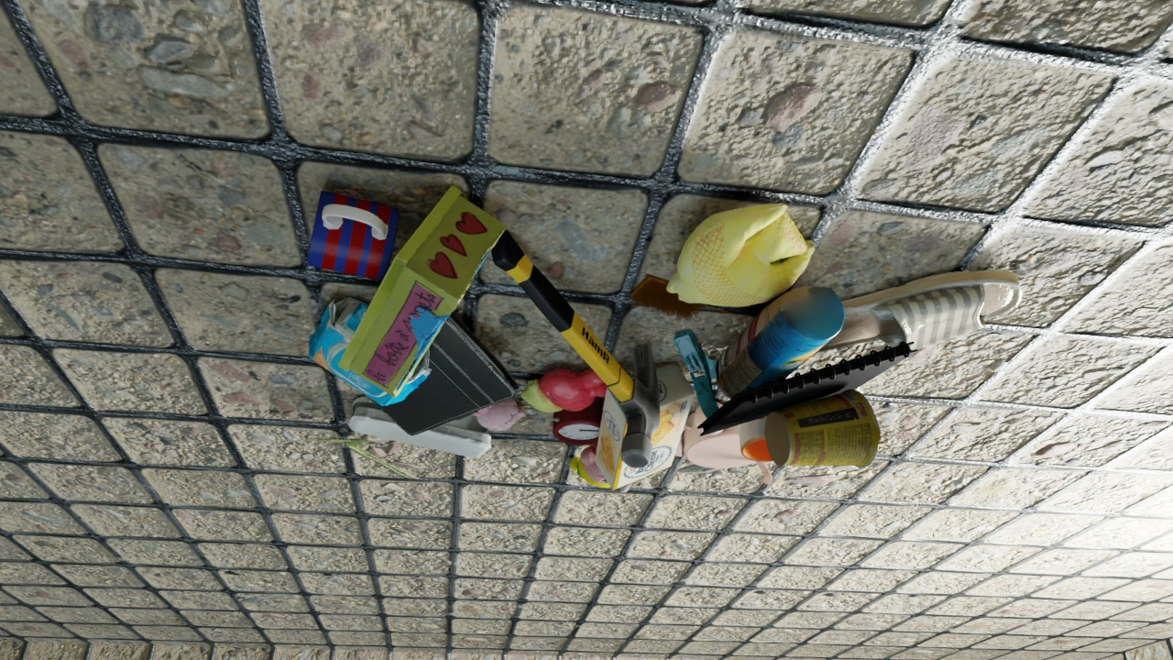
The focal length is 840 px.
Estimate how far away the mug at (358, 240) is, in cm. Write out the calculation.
Opposite edges: (312, 227), (394, 245)
Real size ≈ 8.1 cm
Size in pixels = √((394 − 312)² + (245 − 227)²) = 84 px
Distance = focal length × real size ÷ size in pixels = 840 × 8.1 ÷ 84 = 81.0 cm
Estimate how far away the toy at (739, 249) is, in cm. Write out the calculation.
Opposite edges: (668, 279), (814, 251)
Real size ≈ 15.7 cm
Size in pixels = √((814 − 668)² + (279 − 251)²) = 149 px
Distance = focal length × real size ÷ size in pixels = 840 × 15.7 ÷ 149 = 88.5 cm
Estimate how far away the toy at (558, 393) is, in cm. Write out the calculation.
Opposite edges: (521, 393), (606, 388)
Real size ≈ 11.6 cm
Size in pixels = √((606 − 521)² + (393 − 388)²) = 85 px
Distance = focal length × real size ÷ size in pixels = 840 × 11.6 ÷ 85 = 114.6 cm
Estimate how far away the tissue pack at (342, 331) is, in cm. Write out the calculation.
Opposite edges: (320, 318), (420, 385)
Real size ≈ 14.5 cm
Size in pixels = √((420 − 320)² + (385 − 318)²) = 120 px
Distance = focal length × real size ÷ size in pixels = 840 × 14.5 ÷ 120 = 101.5 cm
